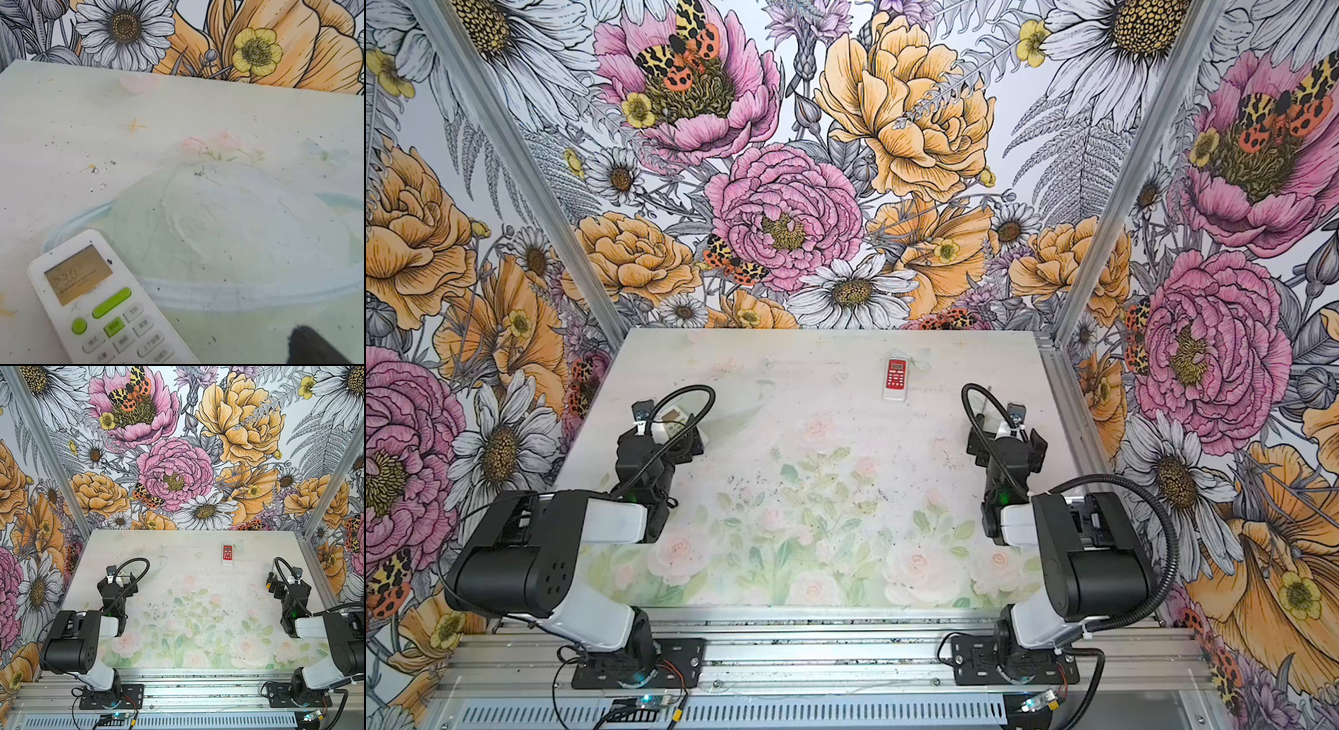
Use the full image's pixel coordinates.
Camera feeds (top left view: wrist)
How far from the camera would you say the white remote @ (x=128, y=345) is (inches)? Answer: 7.6 in or so.
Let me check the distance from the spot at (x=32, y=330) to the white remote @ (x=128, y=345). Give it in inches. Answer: About 2.5 in.
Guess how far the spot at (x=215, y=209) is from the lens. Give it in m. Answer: Roughly 0.288 m from the viewpoint.
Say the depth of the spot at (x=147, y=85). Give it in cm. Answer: It's roughly 42.7 cm from the lens.
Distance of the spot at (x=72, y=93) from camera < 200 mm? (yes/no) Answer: no
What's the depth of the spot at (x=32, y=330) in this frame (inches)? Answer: It's roughly 7.9 in from the lens.
